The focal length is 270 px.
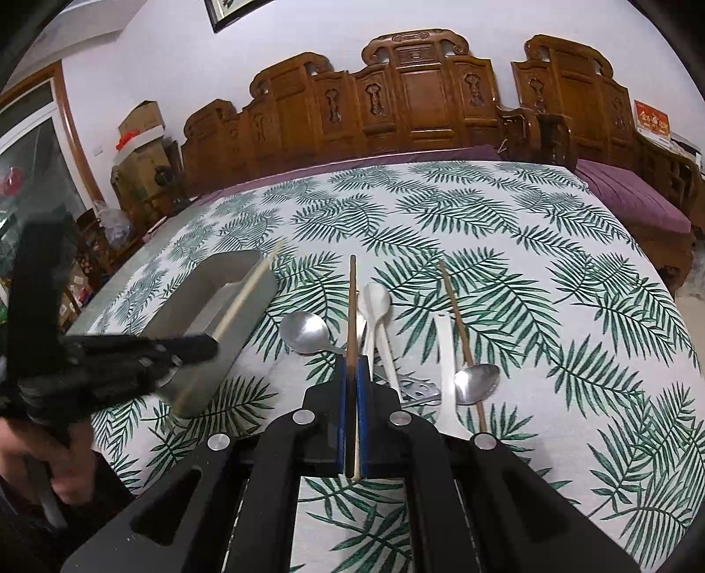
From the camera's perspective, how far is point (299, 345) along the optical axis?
247mm

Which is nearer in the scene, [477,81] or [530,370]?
[530,370]

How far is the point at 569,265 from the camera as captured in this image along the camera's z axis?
24.7cm

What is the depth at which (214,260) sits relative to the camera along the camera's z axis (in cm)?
35.4

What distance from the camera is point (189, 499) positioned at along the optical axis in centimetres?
4.6

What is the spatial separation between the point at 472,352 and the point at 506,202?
30.9cm

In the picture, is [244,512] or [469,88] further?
[469,88]

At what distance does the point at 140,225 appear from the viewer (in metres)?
1.446

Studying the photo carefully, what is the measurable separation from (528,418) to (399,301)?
168 mm

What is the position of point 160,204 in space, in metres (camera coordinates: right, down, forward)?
(-1.370, -0.667, 1.519)

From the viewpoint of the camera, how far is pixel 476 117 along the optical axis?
93.7cm

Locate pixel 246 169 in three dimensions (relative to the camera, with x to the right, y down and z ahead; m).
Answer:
(-0.659, -0.810, 1.488)

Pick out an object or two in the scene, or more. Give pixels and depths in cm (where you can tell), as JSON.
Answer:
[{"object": "large steel spoon", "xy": [304, 332], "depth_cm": 25.2}, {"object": "dark brown chopstick", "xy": [351, 309]}, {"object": "palm-leaf cloth", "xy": [507, 229], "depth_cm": 32.3}, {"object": "tray", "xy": [247, 326], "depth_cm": 28.4}, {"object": "small steel spoon", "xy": [477, 380], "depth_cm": 18.3}, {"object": "purple cushioned bench", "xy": [635, 199]}]

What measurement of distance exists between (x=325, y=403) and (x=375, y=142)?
1.345 metres

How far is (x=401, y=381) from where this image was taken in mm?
208

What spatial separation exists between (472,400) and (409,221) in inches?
11.35

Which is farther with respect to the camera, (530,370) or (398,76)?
(398,76)

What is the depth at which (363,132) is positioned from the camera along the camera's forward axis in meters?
1.162
